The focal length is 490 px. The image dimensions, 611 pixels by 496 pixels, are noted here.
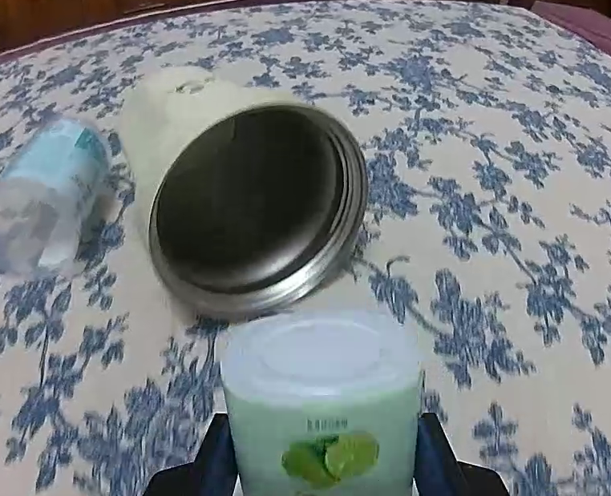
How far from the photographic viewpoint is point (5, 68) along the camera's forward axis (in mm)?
532

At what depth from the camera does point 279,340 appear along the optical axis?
11.5 centimetres

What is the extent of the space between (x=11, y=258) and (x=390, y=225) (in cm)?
20.2

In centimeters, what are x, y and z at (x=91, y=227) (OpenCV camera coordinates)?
(-12.1, -1.4, 26.1)

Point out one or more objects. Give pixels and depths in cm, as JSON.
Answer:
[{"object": "light green paper cup", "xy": [325, 441], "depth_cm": 9.6}, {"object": "pale blue cup", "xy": [48, 192], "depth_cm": 21.2}, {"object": "floral-cloth table", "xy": [609, 240], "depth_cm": 24.5}]

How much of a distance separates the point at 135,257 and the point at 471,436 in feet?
0.588

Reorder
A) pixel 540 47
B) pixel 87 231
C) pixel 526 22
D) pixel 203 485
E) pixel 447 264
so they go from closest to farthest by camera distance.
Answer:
pixel 203 485, pixel 447 264, pixel 87 231, pixel 540 47, pixel 526 22

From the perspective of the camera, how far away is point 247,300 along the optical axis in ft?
0.674

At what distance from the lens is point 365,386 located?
0.099 metres

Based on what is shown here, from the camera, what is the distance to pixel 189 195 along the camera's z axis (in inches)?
7.43

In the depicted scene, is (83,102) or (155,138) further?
(83,102)

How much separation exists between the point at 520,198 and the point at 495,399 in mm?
144

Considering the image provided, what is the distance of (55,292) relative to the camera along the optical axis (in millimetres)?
225

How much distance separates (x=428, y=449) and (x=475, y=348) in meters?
0.101

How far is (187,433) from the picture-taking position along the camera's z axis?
0.168 m

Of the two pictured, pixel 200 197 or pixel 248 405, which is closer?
pixel 248 405

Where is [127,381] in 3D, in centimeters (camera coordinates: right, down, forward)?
(-7.2, 5.2, 18.4)

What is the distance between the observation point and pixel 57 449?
16.1cm
